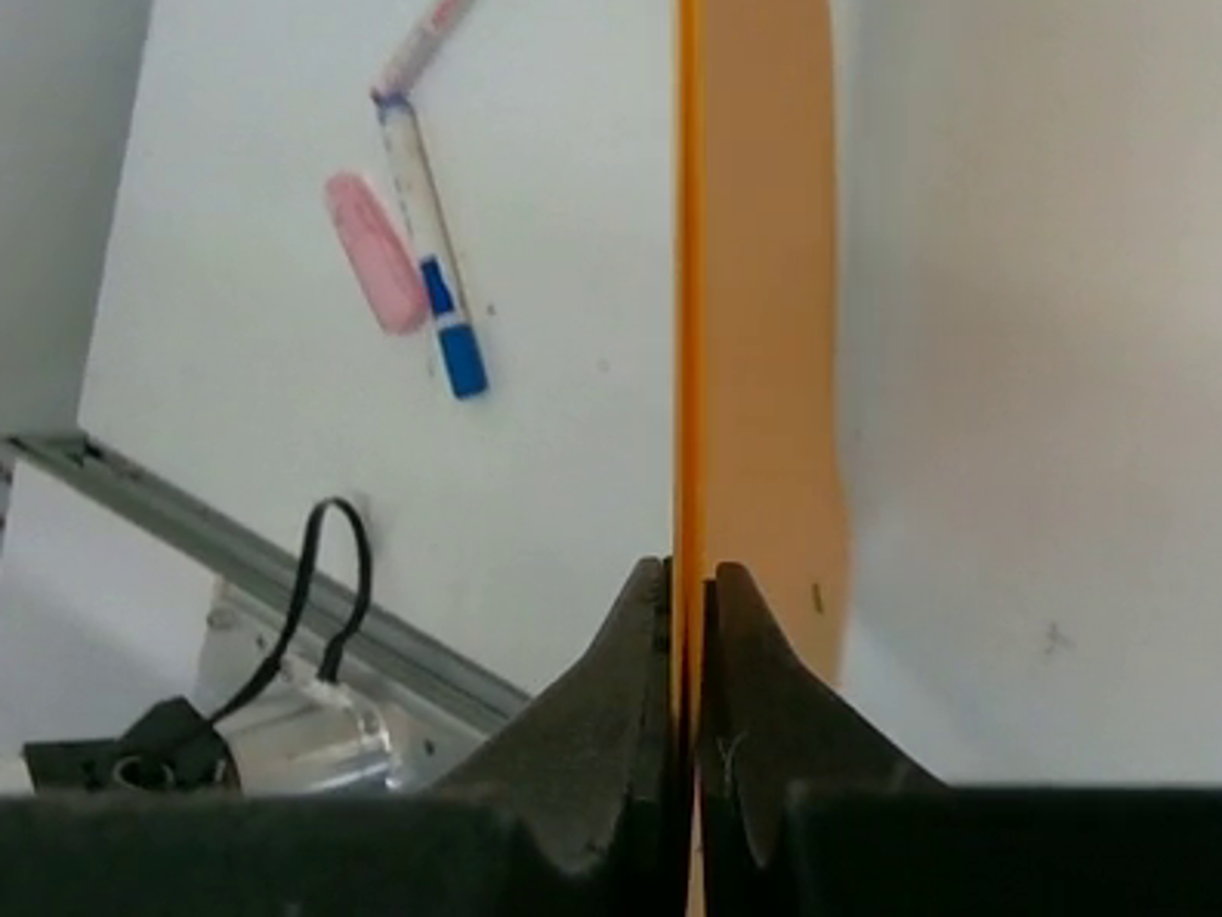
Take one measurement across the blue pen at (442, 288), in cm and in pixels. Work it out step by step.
Physical span ≈ 14.4 cm
Edges: (390, 96), (472, 397)
Apparent span = √((472 − 390)² + (397 − 96)²) = 312 px
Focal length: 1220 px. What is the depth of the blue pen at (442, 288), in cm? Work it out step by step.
Distance from the camera = focal length × physical span / apparent span = 1220 × 14.4 / 312 = 56.3 cm
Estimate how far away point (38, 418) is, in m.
0.776
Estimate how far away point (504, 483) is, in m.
0.527
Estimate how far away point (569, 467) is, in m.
0.508
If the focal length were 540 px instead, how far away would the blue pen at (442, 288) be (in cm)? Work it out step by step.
Distance from the camera = focal length × physical span / apparent span = 540 × 14.4 / 312 = 24.9 cm
